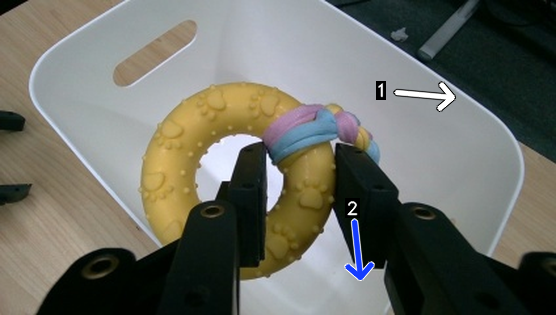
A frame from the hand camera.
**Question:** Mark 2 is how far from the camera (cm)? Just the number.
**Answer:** 26.9

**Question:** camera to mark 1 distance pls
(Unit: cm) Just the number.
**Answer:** 17.9

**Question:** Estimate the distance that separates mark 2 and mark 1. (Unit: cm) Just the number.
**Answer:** 17.9

